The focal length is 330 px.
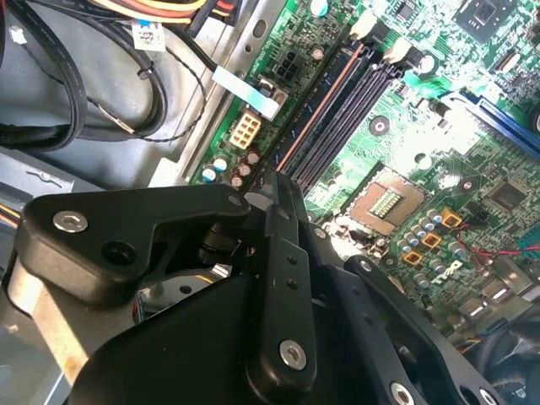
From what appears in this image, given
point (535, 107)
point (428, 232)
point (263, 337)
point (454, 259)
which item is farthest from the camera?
point (454, 259)

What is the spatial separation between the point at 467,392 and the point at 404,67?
140 mm

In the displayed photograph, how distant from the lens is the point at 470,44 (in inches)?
6.71

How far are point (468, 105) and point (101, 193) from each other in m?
0.18

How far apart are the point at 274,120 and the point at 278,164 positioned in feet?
0.10

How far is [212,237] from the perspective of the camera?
10.7 cm

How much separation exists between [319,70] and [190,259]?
123mm

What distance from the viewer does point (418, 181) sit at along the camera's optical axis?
0.695 ft

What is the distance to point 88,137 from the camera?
196mm

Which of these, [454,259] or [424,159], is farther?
[454,259]

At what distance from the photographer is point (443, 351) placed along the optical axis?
8.7cm

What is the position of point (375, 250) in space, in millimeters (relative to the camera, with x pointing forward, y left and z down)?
(234, -75, 34)

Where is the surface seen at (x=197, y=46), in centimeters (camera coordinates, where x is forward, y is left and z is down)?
(16.0, 3.5, -7.5)

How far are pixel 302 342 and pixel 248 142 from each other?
0.440 ft

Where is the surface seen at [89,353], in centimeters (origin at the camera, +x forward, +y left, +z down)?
(5.8, 3.1, 2.6)

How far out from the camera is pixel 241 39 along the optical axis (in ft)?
0.58

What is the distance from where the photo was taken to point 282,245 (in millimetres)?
95

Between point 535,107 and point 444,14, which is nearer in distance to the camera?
point 444,14

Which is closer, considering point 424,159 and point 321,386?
point 321,386

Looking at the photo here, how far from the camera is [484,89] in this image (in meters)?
0.18

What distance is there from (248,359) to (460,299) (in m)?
0.26

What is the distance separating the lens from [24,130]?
0.18 meters

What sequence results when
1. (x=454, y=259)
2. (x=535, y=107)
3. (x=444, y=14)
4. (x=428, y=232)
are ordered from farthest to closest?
(x=454, y=259) → (x=428, y=232) → (x=535, y=107) → (x=444, y=14)
